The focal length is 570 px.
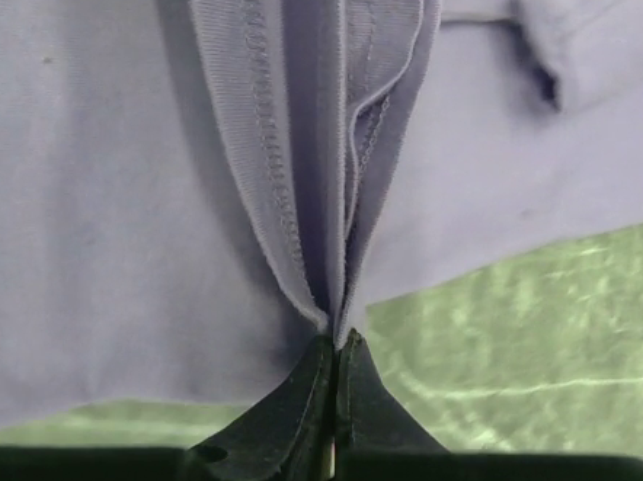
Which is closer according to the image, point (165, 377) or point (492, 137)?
point (165, 377)

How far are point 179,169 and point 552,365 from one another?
0.207m

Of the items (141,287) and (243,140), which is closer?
(243,140)

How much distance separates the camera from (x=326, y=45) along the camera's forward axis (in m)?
0.157

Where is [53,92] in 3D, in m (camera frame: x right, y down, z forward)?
(-0.074, -0.041, 0.165)

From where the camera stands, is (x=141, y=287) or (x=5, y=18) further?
(x=141, y=287)

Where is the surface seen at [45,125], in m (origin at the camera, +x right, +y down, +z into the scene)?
(-0.077, -0.032, 0.167)

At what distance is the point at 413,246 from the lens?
22.3cm

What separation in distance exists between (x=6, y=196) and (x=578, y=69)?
0.598ft

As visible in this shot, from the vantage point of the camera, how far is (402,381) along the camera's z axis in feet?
0.814

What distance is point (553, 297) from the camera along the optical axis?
0.865 feet

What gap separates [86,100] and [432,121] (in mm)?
115

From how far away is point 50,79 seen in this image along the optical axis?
0.540 ft

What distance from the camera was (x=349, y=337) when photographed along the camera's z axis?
0.468 ft

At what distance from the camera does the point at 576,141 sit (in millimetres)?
235

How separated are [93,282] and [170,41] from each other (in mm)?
76

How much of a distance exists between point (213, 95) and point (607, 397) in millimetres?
271

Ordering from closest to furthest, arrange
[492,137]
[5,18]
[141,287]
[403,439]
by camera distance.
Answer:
[403,439], [5,18], [141,287], [492,137]

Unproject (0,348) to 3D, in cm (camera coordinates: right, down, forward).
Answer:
(-9.8, 3.3, 17.9)

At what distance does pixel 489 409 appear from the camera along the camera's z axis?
27.4cm

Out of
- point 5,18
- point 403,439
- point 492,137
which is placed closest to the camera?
point 403,439

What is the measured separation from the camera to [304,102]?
159 mm

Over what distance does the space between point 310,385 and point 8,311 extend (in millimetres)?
116
